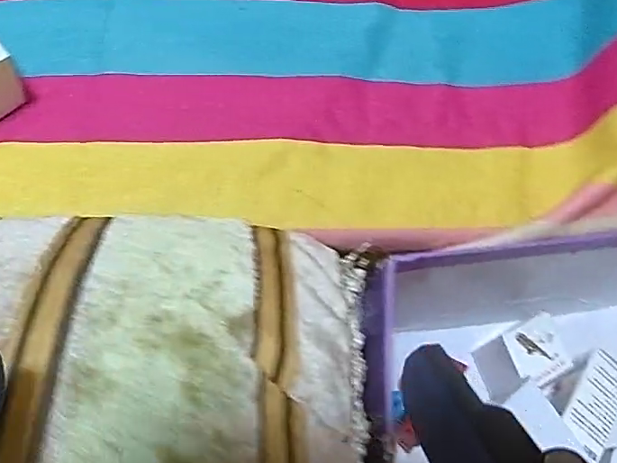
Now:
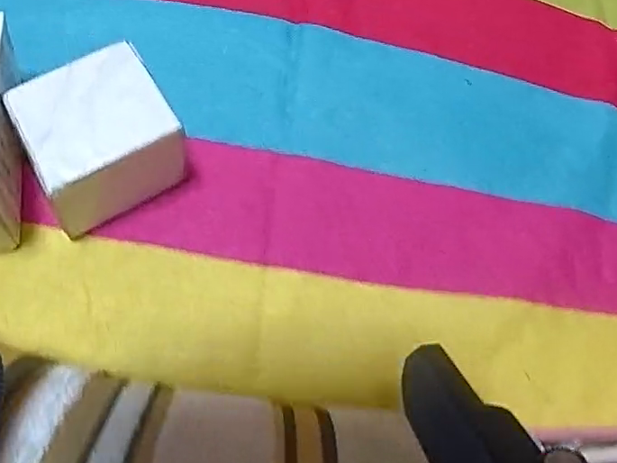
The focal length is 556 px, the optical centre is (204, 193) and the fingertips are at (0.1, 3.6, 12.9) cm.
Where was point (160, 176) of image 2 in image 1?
[10, 99]
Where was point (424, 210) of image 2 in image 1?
[202, 92]
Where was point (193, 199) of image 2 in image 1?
[33, 111]
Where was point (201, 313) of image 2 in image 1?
[38, 174]
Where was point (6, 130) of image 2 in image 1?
out of view
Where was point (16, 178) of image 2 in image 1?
out of view
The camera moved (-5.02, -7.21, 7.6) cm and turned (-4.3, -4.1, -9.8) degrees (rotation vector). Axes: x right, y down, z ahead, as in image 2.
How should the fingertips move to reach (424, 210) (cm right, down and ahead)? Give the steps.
Same point in image 1: (202, 92)
Lens distortion: too large to triangulate
Depth by eye ~ 18.4 cm
Right of the camera ~ 7.7 cm
Down from the camera ~ 0.6 cm
Offset = (right, down, depth) - fingertips = (7.7, 0.6, 18.4) - (0.1, 3.6, 12.9) = (7.6, -3.0, 5.5) cm
Would the fingertips close on that exact spot? no
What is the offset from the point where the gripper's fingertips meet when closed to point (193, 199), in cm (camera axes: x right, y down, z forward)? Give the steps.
Same point in image 1: (33, 111)
Lens distortion: small
With the camera's turn undone = (33, 111) rotated by (4.3, 4.1, 9.8) degrees = (93, 45)
Disparity in y = 45 - 199 = -154 px
Pixels from centre = 45 - 193 = -148 px
Depth = (focal length * move down - pixels from centre * move ahead) / disparity = (556 * (-7.21) - (-148) * 7.6) / (-154) = (-4008.76 - (-1124.8)) / (-154) = -2883.96 / (-154) = 18.7 cm
Right of the camera = (x - centre x) * depth / focal length = (193 - 204) * 18.7 / 556 = -0.4 cm
Down from the camera = (y - centre y) * depth / focal length = (199 - 193) * 18.7 / 556 = 0.2 cm
Offset = (right, down, depth) - fingertips = (-0.4, 0.2, 18.7) - (0.1, 3.6, 12.9) = (-0.5, -3.4, 5.8) cm
Would the fingertips close on that exact spot? no
